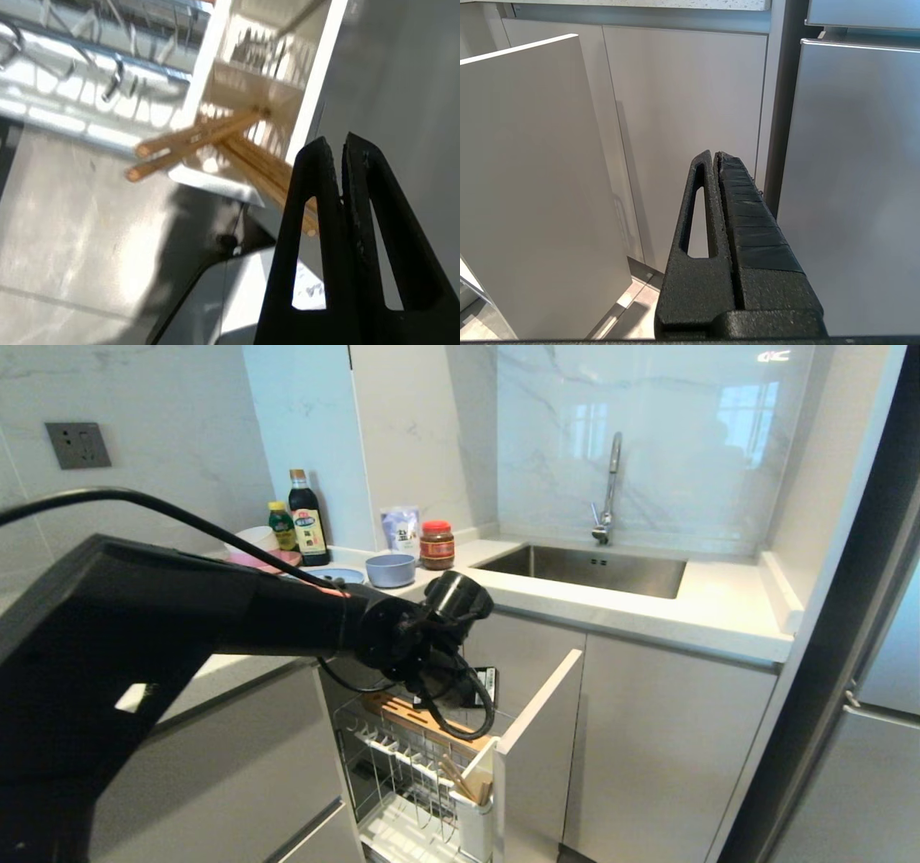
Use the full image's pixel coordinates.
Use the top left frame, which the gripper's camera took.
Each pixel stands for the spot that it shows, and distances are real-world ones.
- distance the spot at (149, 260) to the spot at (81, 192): 6.6 inches.
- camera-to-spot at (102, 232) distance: 36.2 inches.
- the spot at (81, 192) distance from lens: 35.8 inches.
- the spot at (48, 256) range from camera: 36.3 inches.
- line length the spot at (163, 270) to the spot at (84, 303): 5.8 inches.
